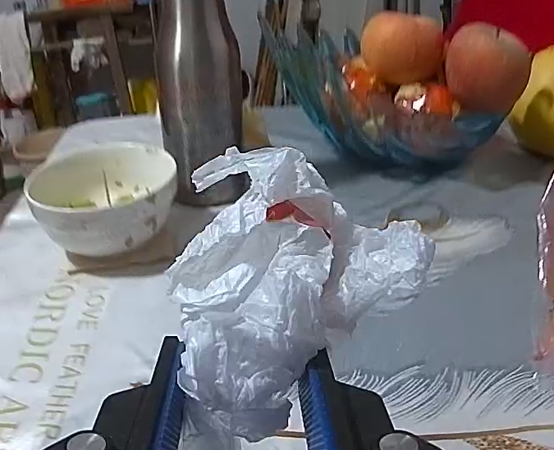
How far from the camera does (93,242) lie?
0.32 m

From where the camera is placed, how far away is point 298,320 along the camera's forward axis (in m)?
0.11

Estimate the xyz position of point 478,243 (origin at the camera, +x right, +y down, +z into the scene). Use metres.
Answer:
(0.157, 0.014, 0.372)

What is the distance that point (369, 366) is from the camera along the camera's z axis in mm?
268

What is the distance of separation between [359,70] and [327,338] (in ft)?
1.26

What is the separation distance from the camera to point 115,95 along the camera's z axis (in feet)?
6.32

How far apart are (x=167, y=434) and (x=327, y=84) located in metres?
0.41

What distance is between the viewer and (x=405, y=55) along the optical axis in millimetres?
432

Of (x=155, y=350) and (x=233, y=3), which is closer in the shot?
(x=155, y=350)

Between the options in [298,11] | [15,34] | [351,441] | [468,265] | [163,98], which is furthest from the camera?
[298,11]

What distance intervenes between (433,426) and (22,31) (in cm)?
191.8

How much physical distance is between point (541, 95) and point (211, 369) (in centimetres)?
50.5

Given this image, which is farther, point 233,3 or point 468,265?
point 233,3

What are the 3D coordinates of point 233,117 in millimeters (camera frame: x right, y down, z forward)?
(-35, -88, 408)

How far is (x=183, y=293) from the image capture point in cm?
12.8

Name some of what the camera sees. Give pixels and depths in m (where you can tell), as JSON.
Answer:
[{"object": "white bowl", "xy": [102, 207]}, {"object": "table", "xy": [449, 355], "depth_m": 0.273}, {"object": "steel flask", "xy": [196, 76], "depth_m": 0.383}, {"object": "crumpled white plastic bag", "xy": [268, 297], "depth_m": 0.116}, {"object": "blue fruit bowl", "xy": [396, 134], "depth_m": 0.440}]

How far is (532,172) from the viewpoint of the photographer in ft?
1.58

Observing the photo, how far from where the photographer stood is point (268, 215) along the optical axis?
0.417ft
